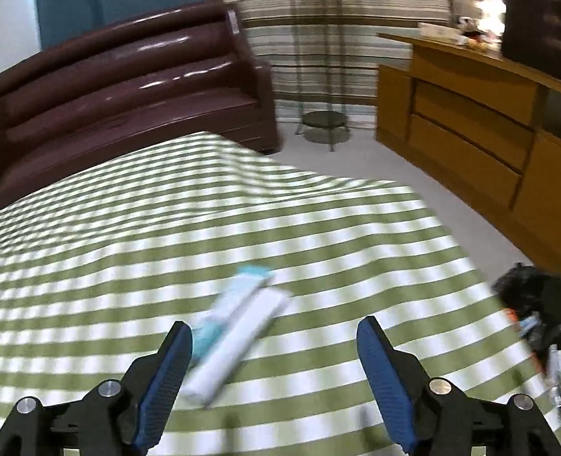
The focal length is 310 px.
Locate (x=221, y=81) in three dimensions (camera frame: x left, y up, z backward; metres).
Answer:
(0.358, 0.919, -1.756)

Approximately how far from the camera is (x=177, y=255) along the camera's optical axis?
24.6 centimetres

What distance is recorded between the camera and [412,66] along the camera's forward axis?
47.76 inches

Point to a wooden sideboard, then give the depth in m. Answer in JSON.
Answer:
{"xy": [497, 151], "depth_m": 0.972}

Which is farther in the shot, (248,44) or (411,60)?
(248,44)

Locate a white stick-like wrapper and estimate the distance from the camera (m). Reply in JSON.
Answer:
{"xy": [239, 346], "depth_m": 0.173}

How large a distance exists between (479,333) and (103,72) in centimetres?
214.5

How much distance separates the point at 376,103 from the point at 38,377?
1848 mm

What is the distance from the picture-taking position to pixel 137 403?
0.216ft

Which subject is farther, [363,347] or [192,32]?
[192,32]

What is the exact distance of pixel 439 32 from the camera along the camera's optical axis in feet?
3.821

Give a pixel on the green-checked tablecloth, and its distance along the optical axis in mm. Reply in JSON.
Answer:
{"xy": [67, 263], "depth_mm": 253}

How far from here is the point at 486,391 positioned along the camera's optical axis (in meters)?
0.135

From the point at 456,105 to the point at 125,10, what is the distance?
2032 mm

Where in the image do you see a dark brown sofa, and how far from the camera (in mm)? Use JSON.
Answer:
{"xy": [118, 101], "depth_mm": 1581}

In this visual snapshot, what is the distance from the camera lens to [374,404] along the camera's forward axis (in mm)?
143

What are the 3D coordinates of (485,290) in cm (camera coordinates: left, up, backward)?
(-15.5, -4.5, -19.3)

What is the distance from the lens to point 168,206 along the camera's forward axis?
33.8 cm

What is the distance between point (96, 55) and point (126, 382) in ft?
7.134

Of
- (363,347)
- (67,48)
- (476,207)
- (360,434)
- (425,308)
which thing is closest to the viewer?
(363,347)

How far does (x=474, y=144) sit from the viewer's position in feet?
3.522
